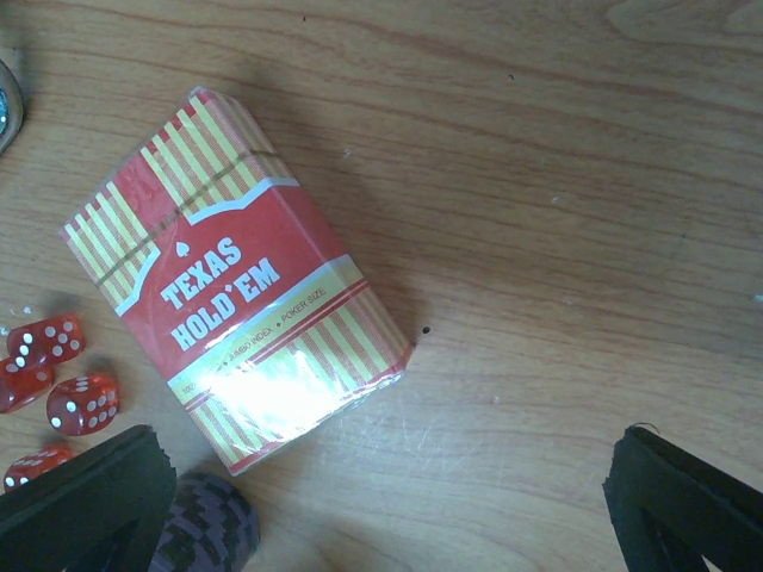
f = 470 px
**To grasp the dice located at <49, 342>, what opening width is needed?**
1.5 centimetres

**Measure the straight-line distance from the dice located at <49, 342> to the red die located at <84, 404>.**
2.4 centimetres

